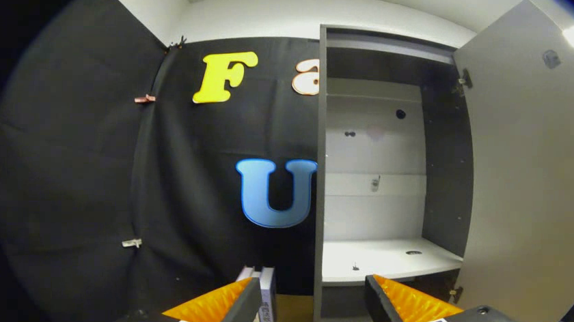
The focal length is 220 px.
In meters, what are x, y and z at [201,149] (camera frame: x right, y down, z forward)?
(-0.367, -0.059, 0.884)

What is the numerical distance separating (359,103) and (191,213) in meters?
0.81

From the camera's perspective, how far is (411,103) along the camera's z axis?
2.232 feet

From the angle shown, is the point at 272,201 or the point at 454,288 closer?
the point at 454,288

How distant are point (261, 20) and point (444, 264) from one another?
1.50 m

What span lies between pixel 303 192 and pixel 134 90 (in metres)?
0.92

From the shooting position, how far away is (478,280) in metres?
0.25

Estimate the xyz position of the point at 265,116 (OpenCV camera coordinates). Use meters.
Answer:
(-0.093, -0.210, 0.901)

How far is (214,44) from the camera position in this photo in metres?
0.98

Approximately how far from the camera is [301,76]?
37.61 inches

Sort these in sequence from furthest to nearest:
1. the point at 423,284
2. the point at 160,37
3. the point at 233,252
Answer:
the point at 160,37 > the point at 233,252 > the point at 423,284

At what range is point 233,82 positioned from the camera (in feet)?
3.08

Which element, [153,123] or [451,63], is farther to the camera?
[153,123]

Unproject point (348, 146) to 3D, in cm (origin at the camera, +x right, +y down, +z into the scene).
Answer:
(19.8, -5.6, 69.0)

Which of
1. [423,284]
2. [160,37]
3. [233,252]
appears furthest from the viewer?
[160,37]

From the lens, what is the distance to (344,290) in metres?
0.59

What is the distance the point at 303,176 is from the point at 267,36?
2.897ft

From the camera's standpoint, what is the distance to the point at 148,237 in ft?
2.61

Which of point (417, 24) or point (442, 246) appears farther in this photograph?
point (417, 24)

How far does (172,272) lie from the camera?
2.630ft

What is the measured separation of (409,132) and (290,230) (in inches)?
24.08

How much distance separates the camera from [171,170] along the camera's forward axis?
85.7cm

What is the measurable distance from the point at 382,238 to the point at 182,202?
797mm
